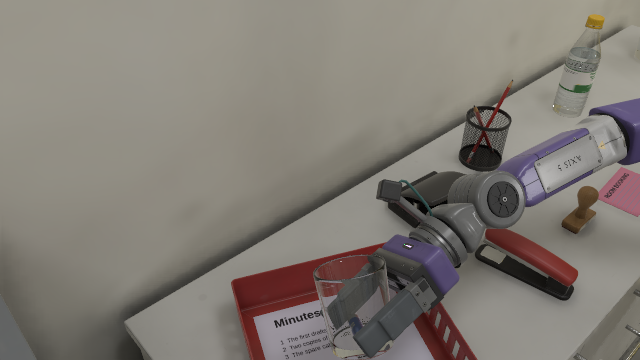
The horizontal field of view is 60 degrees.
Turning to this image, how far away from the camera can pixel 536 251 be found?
80.5 cm

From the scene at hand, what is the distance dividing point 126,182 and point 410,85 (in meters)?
0.557

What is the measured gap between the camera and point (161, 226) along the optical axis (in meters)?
0.768

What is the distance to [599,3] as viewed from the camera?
1.437m

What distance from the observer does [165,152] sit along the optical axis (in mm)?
713

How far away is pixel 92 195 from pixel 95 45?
18.7 centimetres

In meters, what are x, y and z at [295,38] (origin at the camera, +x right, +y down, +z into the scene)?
(-0.035, -0.199, 0.774)

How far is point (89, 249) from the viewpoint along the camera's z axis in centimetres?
70.4

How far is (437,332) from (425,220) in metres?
0.194

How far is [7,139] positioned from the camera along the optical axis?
1.867ft

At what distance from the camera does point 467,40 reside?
3.555 ft

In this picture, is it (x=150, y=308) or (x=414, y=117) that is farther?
(x=414, y=117)

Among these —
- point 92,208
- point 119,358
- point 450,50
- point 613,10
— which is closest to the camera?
point 92,208

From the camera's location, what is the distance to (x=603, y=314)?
783 mm

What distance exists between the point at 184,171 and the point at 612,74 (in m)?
1.128

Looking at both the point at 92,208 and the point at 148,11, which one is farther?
the point at 92,208

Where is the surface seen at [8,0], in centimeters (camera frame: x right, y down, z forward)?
(-29.0, -16.7, 51.0)

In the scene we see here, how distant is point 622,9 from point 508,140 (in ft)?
2.492

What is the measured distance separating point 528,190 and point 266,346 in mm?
391

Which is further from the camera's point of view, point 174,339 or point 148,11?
point 174,339

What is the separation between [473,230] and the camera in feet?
2.036

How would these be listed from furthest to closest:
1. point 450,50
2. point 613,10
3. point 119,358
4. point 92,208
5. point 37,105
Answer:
point 613,10, point 450,50, point 119,358, point 92,208, point 37,105

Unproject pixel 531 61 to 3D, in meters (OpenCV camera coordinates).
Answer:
(0.510, -0.286, 1.323)
